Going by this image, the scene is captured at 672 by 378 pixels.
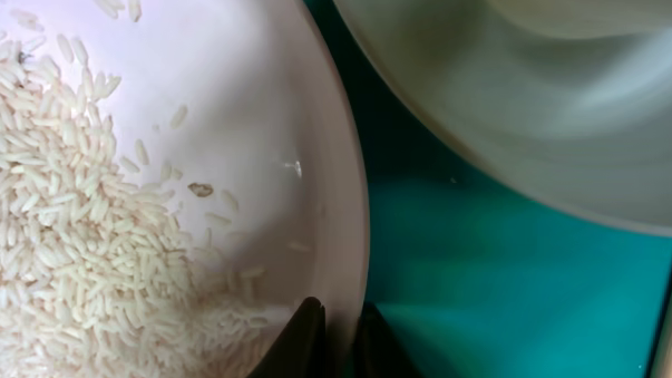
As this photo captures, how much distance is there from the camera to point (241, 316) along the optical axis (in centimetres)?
9.8

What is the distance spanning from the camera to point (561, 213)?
9.8 centimetres

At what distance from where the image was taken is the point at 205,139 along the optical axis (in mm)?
92

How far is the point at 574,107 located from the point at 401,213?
5.1 centimetres

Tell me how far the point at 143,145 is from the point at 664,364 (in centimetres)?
15.7

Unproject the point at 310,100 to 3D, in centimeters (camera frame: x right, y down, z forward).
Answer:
(-0.7, -2.2, 9.2)

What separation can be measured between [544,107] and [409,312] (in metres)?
0.067

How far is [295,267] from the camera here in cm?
10.0

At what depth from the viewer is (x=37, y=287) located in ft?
0.310

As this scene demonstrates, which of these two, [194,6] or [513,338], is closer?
[194,6]

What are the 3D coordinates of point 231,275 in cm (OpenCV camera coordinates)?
(-2.8, 2.3, 9.7)

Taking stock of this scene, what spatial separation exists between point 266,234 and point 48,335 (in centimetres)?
6.4

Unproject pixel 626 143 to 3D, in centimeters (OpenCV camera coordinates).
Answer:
(7.3, -1.1, 8.9)

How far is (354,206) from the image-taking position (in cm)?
9.6

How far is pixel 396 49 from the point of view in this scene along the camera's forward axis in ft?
0.291

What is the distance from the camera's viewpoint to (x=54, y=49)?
88 millimetres

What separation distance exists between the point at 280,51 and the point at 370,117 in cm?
2.8

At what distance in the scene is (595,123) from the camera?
0.090 meters

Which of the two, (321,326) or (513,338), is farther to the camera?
(513,338)
